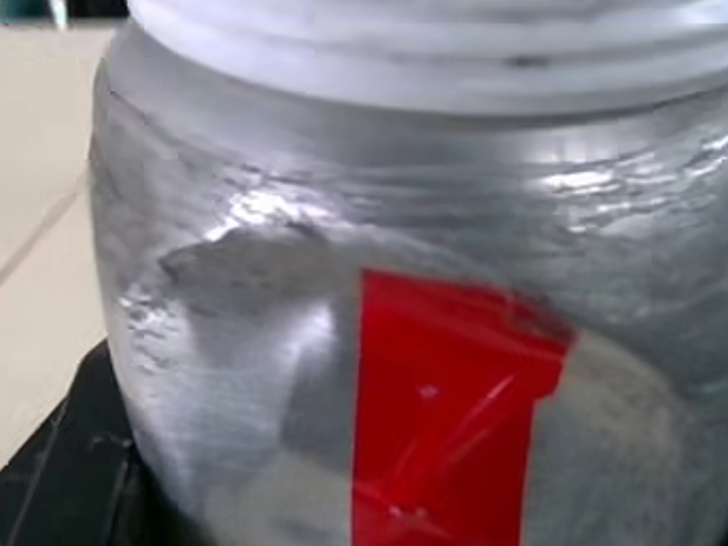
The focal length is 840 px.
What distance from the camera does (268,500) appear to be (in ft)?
0.191

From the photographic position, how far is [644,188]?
0.181 feet

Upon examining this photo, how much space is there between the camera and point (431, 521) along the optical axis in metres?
0.057

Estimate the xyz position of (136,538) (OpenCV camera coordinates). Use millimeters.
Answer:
(-18, 21, 64)

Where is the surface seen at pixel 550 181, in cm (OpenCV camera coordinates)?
(1.2, -0.6, 5.4)

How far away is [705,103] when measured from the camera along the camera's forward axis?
0.056 m

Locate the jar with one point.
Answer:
[453, 387]

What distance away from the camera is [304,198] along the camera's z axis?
0.054 metres

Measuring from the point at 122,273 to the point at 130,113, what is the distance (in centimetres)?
1.1

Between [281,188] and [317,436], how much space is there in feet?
0.055

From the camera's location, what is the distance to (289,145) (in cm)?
5.4

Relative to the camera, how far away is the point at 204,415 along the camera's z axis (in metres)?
0.058

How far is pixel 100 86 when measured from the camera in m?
0.061

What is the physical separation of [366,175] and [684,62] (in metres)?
0.021
